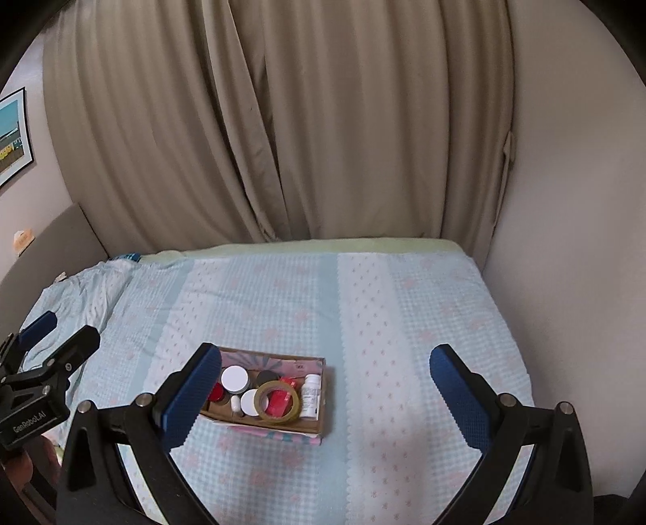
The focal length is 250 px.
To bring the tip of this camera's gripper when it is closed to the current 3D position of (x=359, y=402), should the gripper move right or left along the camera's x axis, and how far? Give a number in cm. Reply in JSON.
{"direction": "right", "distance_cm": 8.4}

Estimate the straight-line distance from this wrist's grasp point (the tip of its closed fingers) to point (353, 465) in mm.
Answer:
471

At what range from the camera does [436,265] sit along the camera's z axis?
0.82m

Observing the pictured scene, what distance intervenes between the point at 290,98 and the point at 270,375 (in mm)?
829

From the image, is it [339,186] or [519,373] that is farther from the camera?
[339,186]

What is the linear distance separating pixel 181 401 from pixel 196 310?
0.80 m

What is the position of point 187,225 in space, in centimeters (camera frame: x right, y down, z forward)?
(-61.7, -22.4, 98.6)

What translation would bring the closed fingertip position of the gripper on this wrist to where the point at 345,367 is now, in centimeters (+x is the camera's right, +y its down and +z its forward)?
(5.4, 19.8, 46.4)

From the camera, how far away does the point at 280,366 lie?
0.55 m

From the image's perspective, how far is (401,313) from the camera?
2.273 ft

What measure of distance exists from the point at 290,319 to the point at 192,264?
54.3 cm

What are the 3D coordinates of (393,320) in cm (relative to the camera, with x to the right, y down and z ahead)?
(19.8, 13.0, 68.1)

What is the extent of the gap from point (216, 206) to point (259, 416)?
31.98 inches

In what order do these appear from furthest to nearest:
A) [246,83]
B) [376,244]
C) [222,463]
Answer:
1. [376,244]
2. [246,83]
3. [222,463]

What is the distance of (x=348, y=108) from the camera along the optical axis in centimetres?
63.7

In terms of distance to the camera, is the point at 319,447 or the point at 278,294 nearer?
the point at 319,447

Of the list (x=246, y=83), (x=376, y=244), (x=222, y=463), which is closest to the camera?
(x=222, y=463)

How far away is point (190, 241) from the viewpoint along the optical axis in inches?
41.21

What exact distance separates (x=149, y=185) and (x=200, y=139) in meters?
0.34

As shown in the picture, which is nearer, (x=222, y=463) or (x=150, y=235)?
(x=222, y=463)

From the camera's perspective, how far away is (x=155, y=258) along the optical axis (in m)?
1.02

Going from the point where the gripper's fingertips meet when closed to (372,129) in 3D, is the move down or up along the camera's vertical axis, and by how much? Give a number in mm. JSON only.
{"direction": "up", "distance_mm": 494}

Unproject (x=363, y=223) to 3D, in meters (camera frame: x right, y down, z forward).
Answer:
(0.154, -0.194, 0.924)

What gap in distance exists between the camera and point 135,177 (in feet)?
2.66

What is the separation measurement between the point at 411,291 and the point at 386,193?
1.157 feet

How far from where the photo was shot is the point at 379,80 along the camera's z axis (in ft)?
1.80

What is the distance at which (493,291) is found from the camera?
893mm
